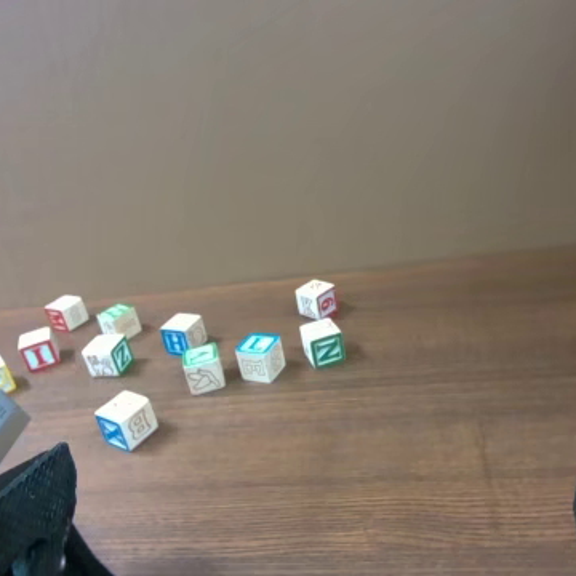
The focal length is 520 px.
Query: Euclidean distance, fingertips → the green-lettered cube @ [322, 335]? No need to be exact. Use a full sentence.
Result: Distance from the claw tips to the green-lettered cube @ [322, 335] is estimated at 36 cm.
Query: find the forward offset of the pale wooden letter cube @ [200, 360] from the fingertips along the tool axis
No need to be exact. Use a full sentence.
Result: Looking down the gripper's axis, the fingertips are behind the pale wooden letter cube @ [200, 360] by 30 cm.
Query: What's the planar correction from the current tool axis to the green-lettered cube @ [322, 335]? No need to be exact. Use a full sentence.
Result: Aligning the claw with the green-lettered cube @ [322, 335] in gripper coordinates takes 1 cm to the left and 15 cm down.
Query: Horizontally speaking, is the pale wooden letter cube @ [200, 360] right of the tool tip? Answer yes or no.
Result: No
